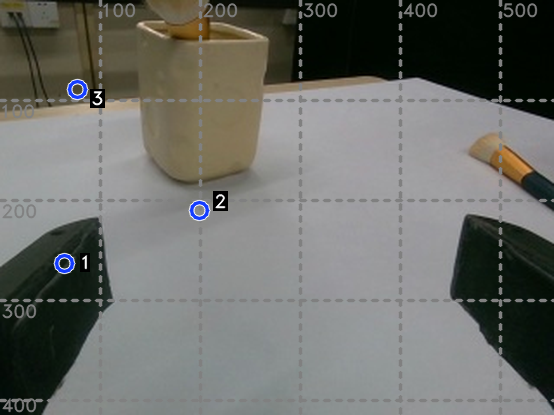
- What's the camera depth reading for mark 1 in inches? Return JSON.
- {"estimate_in": 2.7}
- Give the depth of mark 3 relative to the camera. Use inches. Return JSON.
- {"estimate_in": 52.9}
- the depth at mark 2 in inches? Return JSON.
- {"estimate_in": 10.7}
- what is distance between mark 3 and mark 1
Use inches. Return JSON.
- {"estimate_in": 60.3}
